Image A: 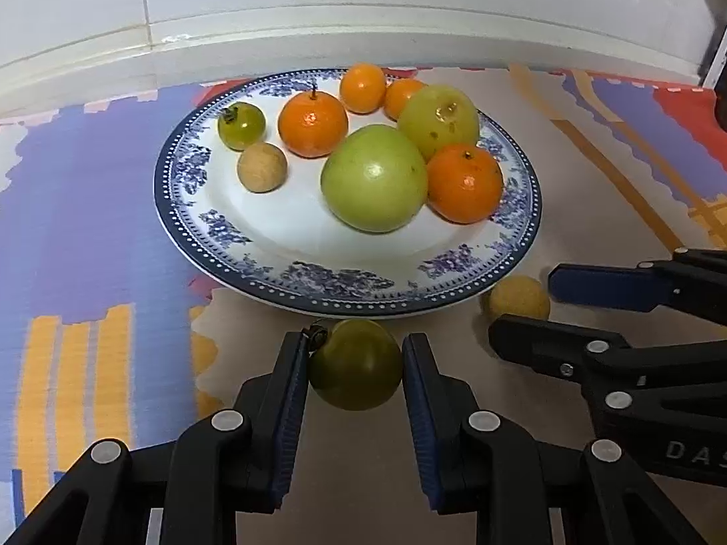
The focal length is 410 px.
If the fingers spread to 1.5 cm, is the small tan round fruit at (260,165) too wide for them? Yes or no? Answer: Yes.
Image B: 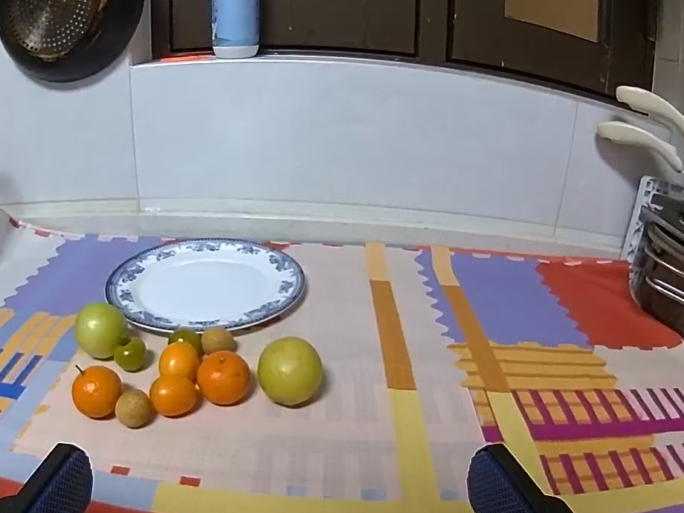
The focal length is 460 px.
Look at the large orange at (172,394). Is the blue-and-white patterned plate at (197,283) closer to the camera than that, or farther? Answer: Farther.
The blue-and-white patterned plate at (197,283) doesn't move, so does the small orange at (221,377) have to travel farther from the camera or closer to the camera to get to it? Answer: Farther.
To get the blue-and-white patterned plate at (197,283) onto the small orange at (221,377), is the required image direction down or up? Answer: Down.
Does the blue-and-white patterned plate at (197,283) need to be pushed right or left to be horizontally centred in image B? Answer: Right.
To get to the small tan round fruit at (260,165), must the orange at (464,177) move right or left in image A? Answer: Left.
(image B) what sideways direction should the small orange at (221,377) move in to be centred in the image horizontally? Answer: Right.
